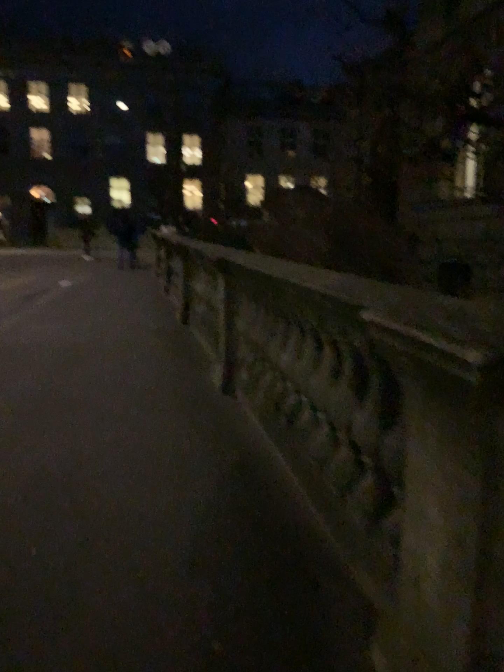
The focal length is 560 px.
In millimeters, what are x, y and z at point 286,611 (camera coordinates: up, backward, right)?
(-968, -1926, 120)

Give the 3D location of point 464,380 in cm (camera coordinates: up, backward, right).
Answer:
(-11, -115, 44)

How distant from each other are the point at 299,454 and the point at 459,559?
1648mm

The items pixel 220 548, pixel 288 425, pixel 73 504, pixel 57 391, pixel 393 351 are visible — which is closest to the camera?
pixel 393 351

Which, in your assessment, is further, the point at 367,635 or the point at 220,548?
the point at 220,548

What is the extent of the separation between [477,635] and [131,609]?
1.19 metres

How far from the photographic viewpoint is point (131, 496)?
2.77 metres

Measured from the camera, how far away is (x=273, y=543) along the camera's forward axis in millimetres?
2350

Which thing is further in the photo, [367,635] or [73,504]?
[73,504]

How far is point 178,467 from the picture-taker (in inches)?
122

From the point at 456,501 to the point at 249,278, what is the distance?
2643mm

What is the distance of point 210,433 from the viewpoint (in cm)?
360

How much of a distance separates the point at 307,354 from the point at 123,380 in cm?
235

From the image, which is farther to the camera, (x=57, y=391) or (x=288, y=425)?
(x=57, y=391)

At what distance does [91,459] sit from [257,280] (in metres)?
1.47

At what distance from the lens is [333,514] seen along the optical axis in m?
2.38

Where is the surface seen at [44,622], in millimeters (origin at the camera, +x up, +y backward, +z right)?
(-988, -1896, -695)

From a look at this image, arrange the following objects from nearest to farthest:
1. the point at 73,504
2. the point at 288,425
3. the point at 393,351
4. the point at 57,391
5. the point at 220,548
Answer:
the point at 393,351
the point at 220,548
the point at 73,504
the point at 288,425
the point at 57,391

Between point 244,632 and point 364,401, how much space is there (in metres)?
0.95

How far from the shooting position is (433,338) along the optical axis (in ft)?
4.00

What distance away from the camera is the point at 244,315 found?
4141mm

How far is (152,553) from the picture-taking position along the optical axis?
228 cm

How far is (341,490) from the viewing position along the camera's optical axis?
2.38m
